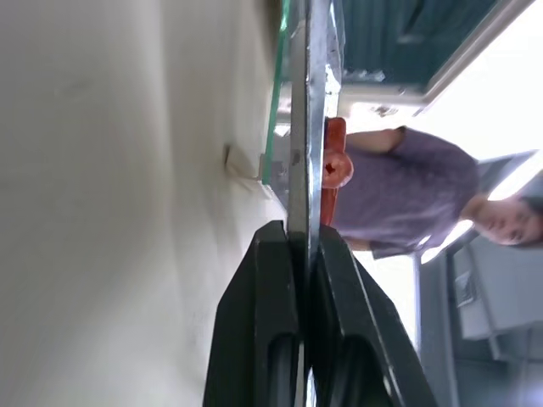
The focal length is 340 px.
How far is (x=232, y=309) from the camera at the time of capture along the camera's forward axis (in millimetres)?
64

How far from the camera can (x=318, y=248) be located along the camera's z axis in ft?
0.244

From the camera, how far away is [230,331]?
6.1 centimetres

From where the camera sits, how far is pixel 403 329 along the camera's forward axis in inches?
2.41

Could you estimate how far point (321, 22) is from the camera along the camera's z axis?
0.071m

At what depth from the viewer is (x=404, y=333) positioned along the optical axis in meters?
0.061

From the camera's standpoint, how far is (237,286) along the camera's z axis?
2.68 inches

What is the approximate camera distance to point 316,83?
7.1 centimetres

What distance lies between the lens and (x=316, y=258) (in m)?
0.073
